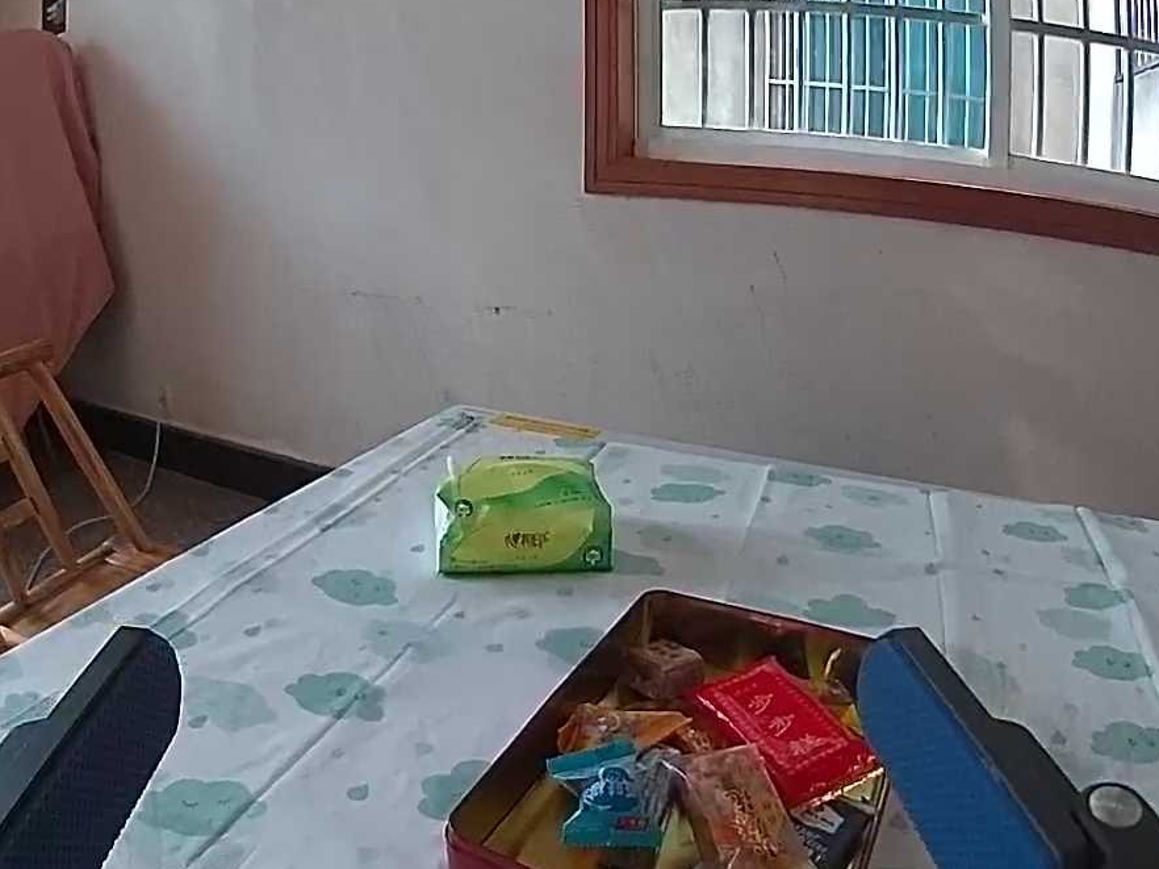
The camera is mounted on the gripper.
Which way, left or right, is the wrong direction to pan the camera to centre the cloud-print cloth located at (314, 769)?
a. left b. right
b.
If you pan a magnifier downward starting at the photo's top edge, which of the red packet located at (779, 722) or the green tissue pack located at (524, 513) does it pass over first?
a. the green tissue pack b. the red packet
a.
If the aim is to nudge the red packet located at (779, 722) so it ends up nearer the green tissue pack located at (524, 513), should the gripper contact the red packet located at (779, 722) on its left or right side from the camera's perspective?
a. right b. left
a.
If the image is given a quarter turn counterclockwise, would the green tissue pack located at (524, 513) end up below or above the red packet located at (779, 722)?
a. above b. below
b.
Raising the minimum range of a depth filter until one of the green tissue pack located at (524, 513) or the red packet located at (779, 722) is dropped, which goes first?
a. the red packet b. the green tissue pack
a.
If a fog effect that thickens with distance were added to this image, which of the green tissue pack located at (524, 513) or the red packet located at (779, 722) would look more washed out?
a. the green tissue pack b. the red packet
a.
